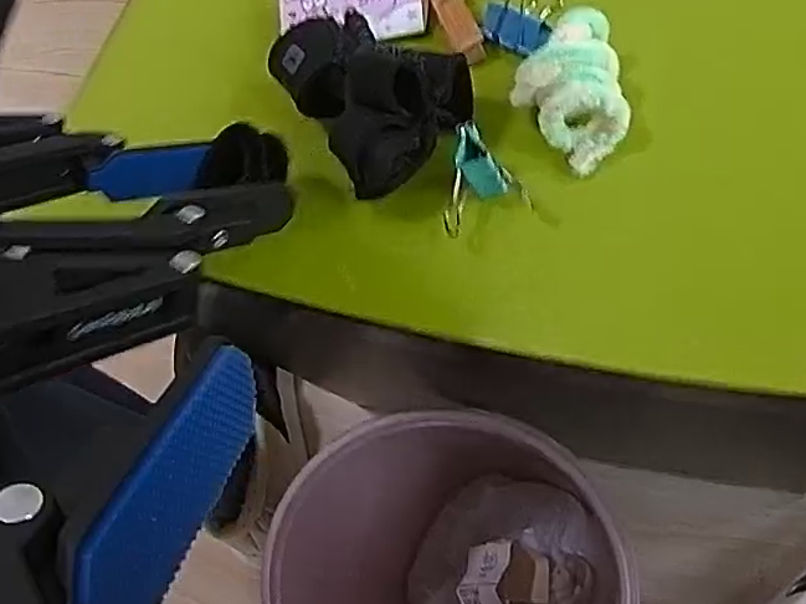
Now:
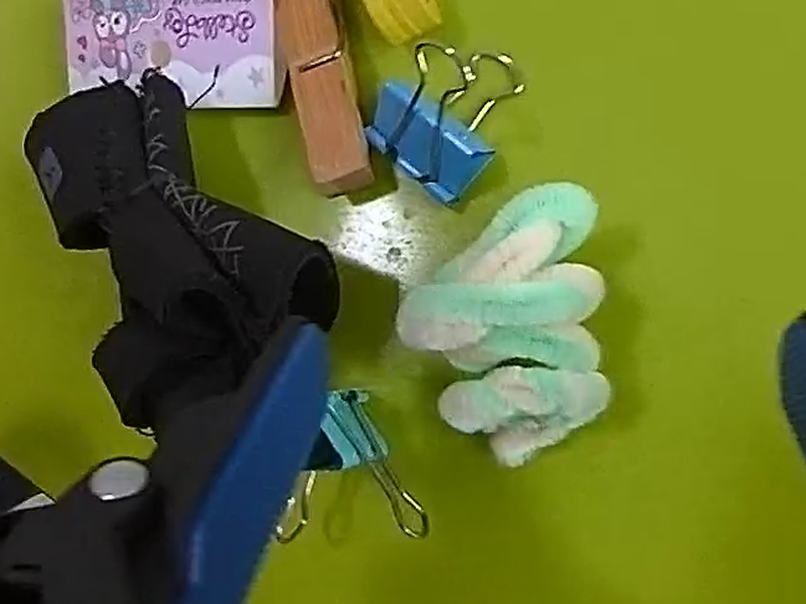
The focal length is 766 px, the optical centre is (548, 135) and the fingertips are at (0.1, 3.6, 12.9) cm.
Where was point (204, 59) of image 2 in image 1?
[377, 10]
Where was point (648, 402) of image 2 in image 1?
[654, 135]
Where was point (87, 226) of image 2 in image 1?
[323, 73]
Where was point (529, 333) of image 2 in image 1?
[581, 68]
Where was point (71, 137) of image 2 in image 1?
[309, 34]
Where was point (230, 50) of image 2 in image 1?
[393, 3]
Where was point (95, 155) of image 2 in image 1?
[328, 37]
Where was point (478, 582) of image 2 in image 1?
[569, 248]
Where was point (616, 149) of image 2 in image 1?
[620, 20]
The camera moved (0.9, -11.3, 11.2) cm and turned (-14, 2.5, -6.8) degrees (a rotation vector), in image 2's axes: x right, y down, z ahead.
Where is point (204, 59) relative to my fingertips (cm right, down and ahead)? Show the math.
In image 1: (377, 10)
Lens distortion: noticeable, but triangulation still works here
Corrected for the turn = (377, 10) rotated by (14, -2.5, 6.8) degrees = (356, -221)
Disparity in y = -221 - 59 = -280 px
Pixels from centre = -221 - 135 = -356 px
Depth = (focal length * move down - pixels from centre * move ahead) / disparity = (766 * (-11.3) - (-356) * 11.2) / (-280) = (-8655.8 - (-3987.2)) / (-280) = -4668.6 / (-280) = 16.7 cm
Right of the camera ≈ -8.1 cm
Down from the camera ≈ -1.8 cm
Offset = (right, down, depth) - fingertips = (-8.1, -1.8, 16.7) - (0.1, 3.6, 12.9) = (-8.2, -5.4, 3.8) cm
Between the fingers? no
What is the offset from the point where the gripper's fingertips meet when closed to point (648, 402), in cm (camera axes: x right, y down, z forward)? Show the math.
In image 1: (654, 135)
Lens distortion: small
Corrected for the turn = (654, 135) rotated by (14, -2.5, 6.8) degrees = (633, -44)
Disparity in y = -44 - 402 = -446 px
Pixels from centre = -44 - 135 = -179 px
Depth = (focal length * move down - pixels from centre * move ahead) / disparity = (766 * (-11.3) - (-179) * 11.2) / (-446) = (-8655.8 - (-2004.8)) / (-446) = -6651 / (-446) = 14.9 cm
Right of the camera ≈ 2.0 cm
Down from the camera ≈ 5.5 cm
Offset = (right, down, depth) - fingertips = (2.0, 5.5, 14.9) - (0.1, 3.6, 12.9) = (1.9, 1.9, 2.0) cm
Between the fingers? no
